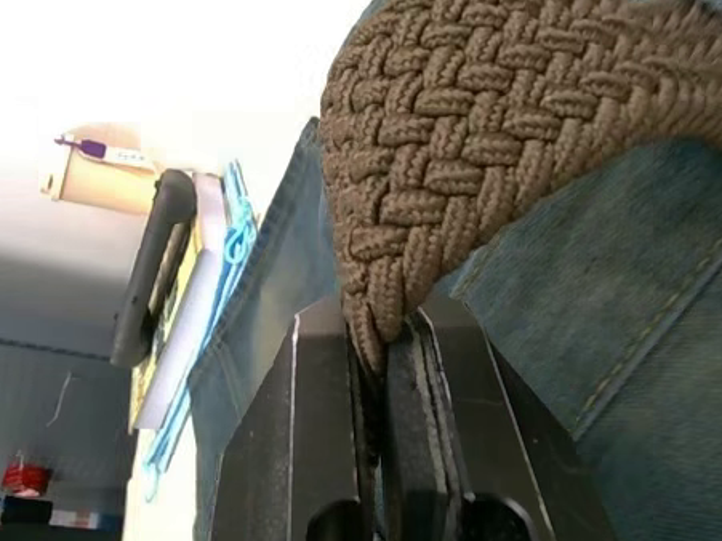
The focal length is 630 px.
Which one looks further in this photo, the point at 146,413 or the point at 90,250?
the point at 90,250

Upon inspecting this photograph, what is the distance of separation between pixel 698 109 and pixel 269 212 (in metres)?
0.394

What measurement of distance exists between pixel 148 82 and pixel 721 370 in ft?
2.429

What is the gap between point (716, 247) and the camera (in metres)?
0.126

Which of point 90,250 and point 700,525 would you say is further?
point 90,250

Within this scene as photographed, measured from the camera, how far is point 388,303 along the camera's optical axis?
73 millimetres

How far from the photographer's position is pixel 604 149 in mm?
77

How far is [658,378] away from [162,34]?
2.253 feet

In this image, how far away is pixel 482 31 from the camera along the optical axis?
81mm

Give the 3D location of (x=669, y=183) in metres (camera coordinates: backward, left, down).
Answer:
(-0.139, -0.068, -0.019)

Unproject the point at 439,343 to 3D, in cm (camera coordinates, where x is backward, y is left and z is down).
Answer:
(-7.3, -0.9, 0.9)

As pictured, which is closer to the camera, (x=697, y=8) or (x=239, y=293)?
(x=697, y=8)

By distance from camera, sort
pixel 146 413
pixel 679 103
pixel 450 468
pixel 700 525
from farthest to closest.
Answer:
pixel 146 413 > pixel 700 525 > pixel 679 103 > pixel 450 468

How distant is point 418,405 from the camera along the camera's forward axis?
0.220 ft

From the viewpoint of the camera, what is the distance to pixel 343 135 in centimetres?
8.2

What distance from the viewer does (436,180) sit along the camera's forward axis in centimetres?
7.4

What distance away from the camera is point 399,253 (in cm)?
7.4

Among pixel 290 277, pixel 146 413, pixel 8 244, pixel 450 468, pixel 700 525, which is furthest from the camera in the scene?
pixel 8 244

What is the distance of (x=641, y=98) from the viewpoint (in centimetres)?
8.0

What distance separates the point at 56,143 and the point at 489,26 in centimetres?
84.8

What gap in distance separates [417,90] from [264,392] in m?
0.042

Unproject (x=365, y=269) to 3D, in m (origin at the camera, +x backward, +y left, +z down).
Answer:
(-0.075, 0.000, 0.000)
